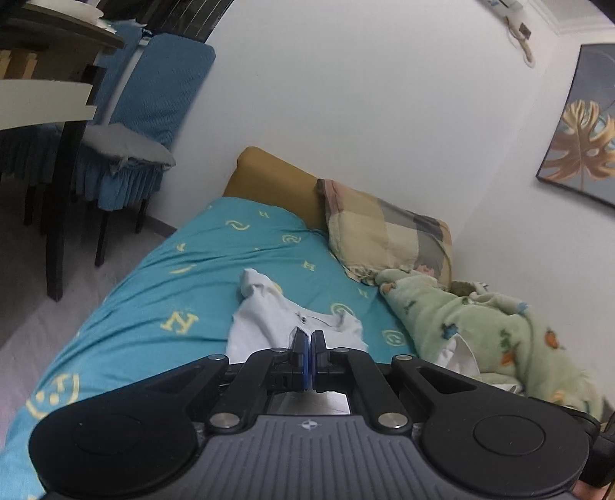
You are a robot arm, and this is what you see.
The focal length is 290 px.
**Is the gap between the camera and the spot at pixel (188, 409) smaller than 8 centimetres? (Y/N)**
Y

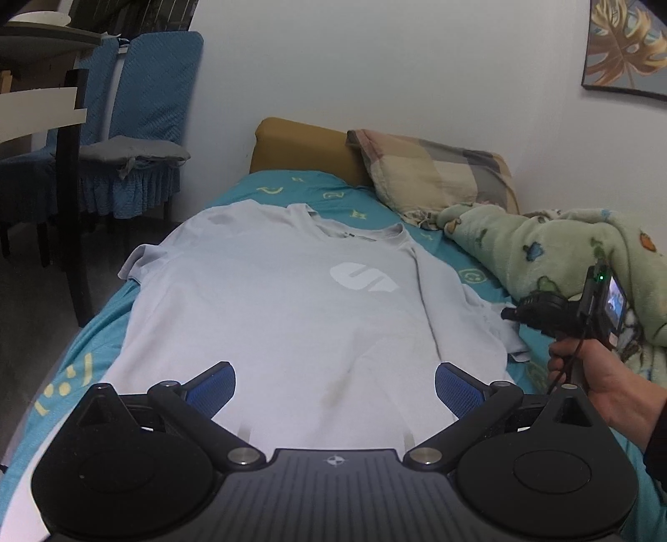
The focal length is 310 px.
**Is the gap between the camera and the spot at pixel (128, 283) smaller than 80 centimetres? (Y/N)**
Y

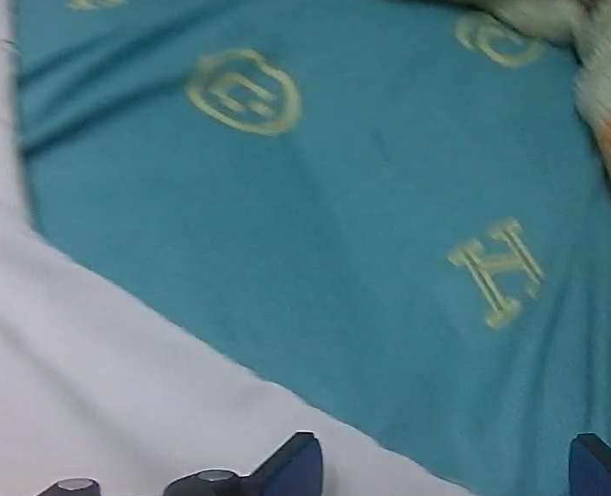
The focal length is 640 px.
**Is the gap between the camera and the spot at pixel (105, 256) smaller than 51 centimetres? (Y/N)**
Y

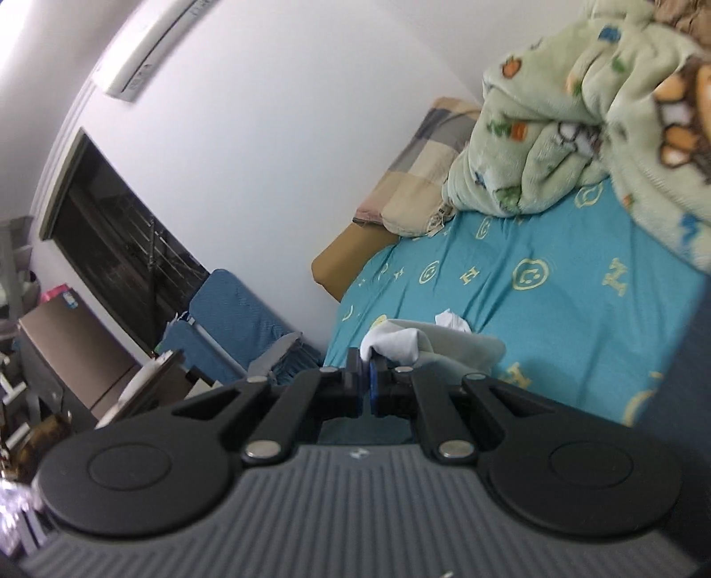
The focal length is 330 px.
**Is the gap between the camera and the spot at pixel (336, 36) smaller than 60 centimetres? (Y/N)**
N

